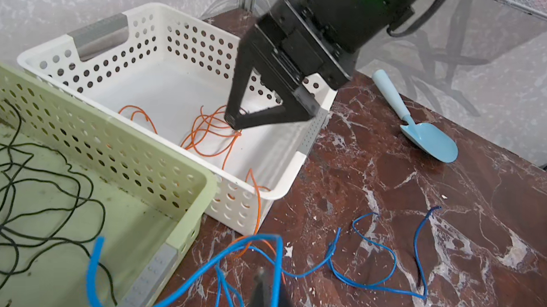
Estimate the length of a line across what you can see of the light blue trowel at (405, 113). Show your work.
Physical size ≈ 18.2 cm
Edge pixels: (375, 83), (452, 161)
Size in pixels = √((452 − 375)² + (161 − 83)²) = 110 px
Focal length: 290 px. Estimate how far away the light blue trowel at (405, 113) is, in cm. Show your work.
Depth = focal length × physical size ÷ size in pixels = 290 × 18.2 ÷ 110 = 48.0 cm
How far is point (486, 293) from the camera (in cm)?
31.0
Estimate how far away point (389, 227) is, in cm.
34.3
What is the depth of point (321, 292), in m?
0.28
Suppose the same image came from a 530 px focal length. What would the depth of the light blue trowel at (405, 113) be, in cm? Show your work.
Depth = focal length × physical size ÷ size in pixels = 530 × 18.2 ÷ 110 = 87.7 cm
